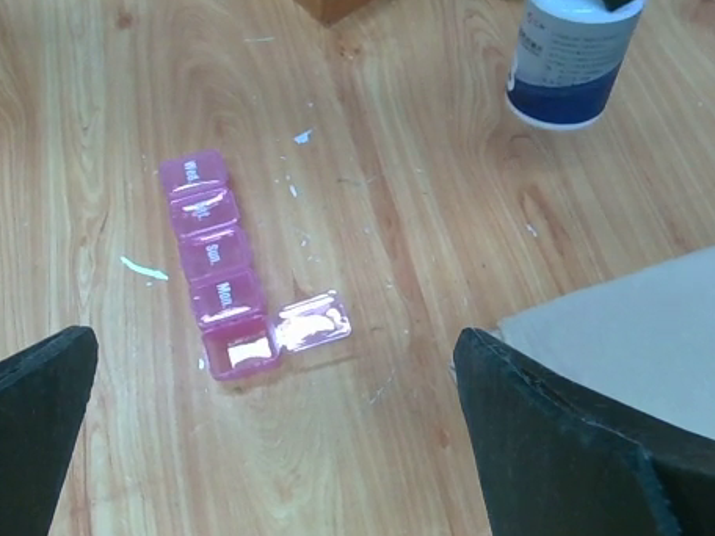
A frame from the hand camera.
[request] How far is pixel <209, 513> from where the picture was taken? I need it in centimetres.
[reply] 31.2 cm
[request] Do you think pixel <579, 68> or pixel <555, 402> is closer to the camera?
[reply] pixel <555, 402>
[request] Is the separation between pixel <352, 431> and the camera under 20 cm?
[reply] no
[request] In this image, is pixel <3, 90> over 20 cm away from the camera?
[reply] yes
